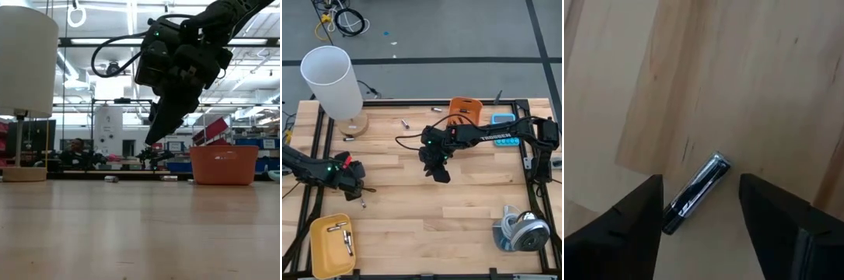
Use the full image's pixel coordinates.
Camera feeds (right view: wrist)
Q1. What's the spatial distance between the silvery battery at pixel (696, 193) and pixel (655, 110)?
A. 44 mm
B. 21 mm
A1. A. 44 mm

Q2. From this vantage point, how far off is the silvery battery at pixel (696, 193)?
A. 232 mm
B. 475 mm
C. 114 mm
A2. C. 114 mm

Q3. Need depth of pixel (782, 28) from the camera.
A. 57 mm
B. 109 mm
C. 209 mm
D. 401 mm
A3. B. 109 mm

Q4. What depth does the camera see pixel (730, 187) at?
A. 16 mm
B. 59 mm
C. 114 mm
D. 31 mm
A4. C. 114 mm

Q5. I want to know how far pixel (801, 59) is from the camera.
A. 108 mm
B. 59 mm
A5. A. 108 mm

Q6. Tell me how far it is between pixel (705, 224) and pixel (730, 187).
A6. 21 mm

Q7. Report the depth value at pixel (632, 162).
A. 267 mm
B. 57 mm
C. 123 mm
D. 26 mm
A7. C. 123 mm

